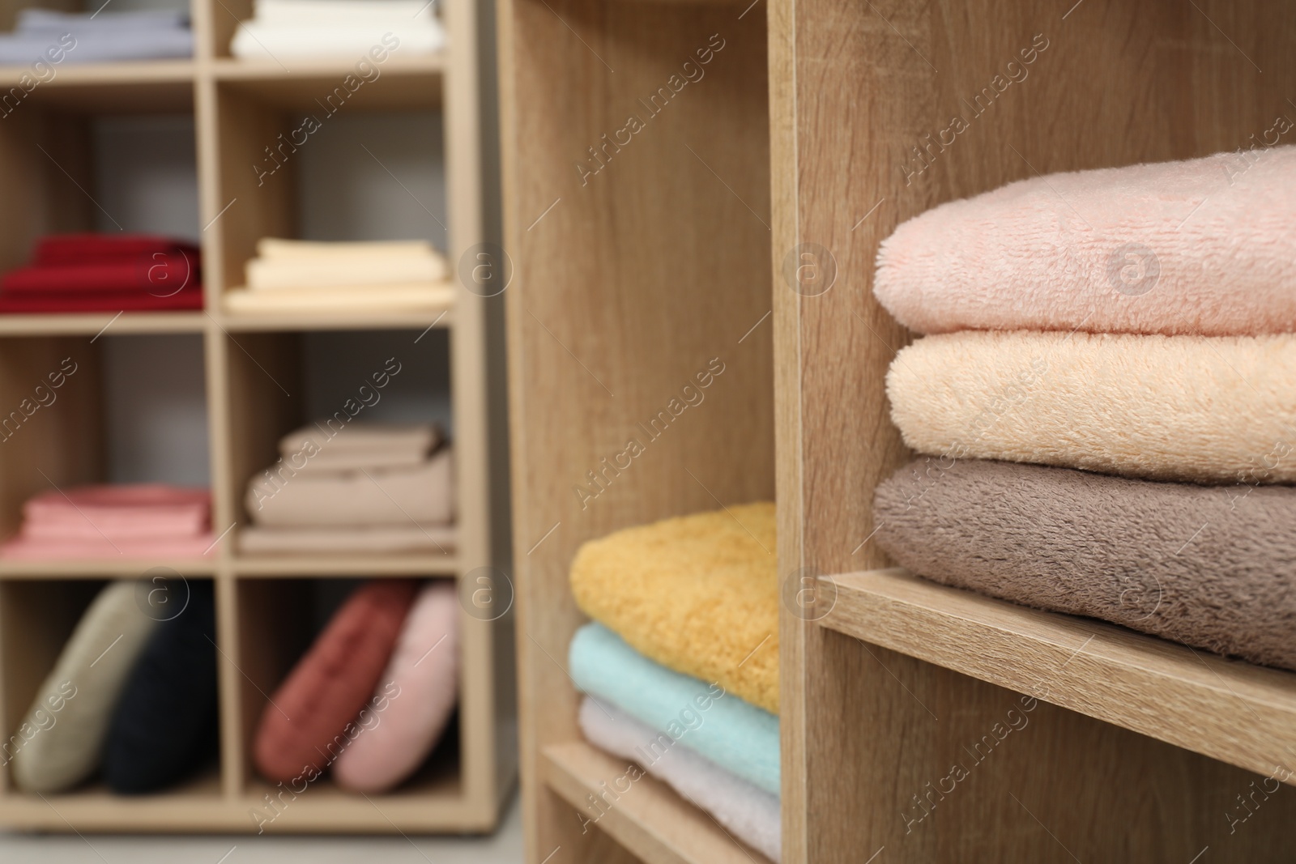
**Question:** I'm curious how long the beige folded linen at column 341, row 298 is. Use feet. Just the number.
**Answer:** 1.1

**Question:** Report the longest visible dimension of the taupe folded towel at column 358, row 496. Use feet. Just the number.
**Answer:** 1.0

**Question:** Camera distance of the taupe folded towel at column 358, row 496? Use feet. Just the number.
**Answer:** 7.0

